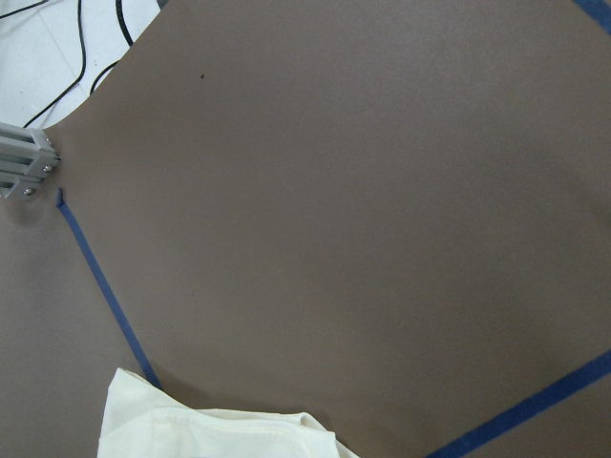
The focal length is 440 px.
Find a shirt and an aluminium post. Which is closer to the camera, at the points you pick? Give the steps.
Shirt: at (210, 428), depth ≈ 33.4 cm
Aluminium post: at (25, 167), depth ≈ 39.5 cm
Compare the depths: 33.4 < 39.5
Closer: shirt
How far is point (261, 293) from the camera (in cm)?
32.6
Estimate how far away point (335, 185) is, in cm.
30.6
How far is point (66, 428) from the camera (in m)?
0.401
